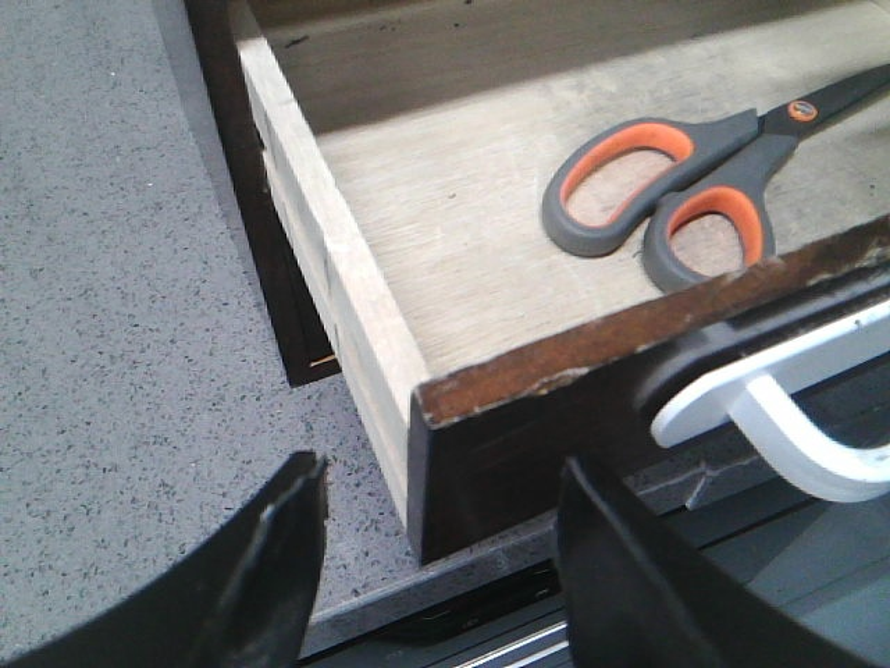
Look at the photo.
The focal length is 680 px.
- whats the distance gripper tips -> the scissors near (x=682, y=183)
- 7.0 inches.
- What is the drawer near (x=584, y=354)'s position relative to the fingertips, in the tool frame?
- Right 1.0 inches / up 0.8 inches / forward 0.7 inches.
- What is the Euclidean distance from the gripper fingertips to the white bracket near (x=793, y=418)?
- 3.3 inches.
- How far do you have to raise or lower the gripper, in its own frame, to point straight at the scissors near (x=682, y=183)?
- Up 1.0 inches.
